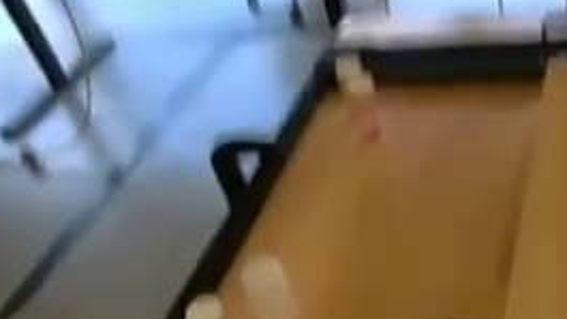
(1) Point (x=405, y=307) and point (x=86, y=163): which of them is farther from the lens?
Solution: Out of point (x=405, y=307) and point (x=86, y=163), the one further from the camera is point (x=86, y=163).
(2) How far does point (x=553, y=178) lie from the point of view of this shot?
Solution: Seen from the camera, point (x=553, y=178) lies at a depth of 1.3 feet.
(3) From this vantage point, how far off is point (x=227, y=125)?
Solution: In camera coordinates, point (x=227, y=125) has a depth of 8.7 feet.
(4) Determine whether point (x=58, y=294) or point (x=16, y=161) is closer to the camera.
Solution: Point (x=58, y=294) and point (x=16, y=161) differ in depth, and the closer of them is point (x=58, y=294).
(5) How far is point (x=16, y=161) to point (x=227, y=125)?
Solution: A straight line from point (x=16, y=161) to point (x=227, y=125) would be 2.8 feet long.
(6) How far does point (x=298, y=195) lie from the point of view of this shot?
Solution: The distance between the camera and point (x=298, y=195) comes out to 2.3 feet.
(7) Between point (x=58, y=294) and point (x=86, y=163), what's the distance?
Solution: The estimated distance from point (x=86, y=163) to point (x=58, y=294) is 2.3 feet.
